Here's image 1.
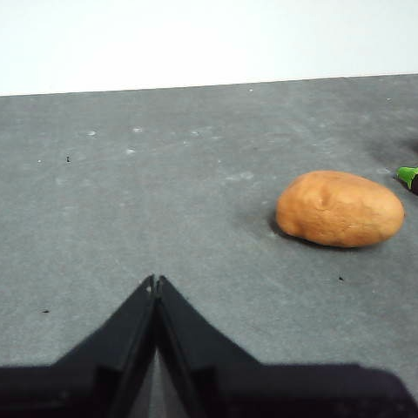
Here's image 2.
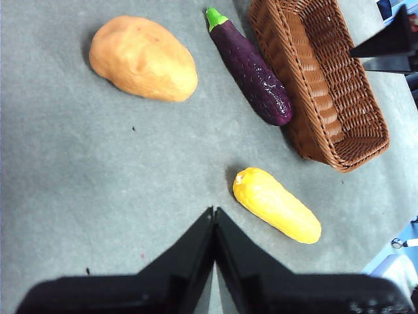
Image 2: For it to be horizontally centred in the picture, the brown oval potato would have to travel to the right.
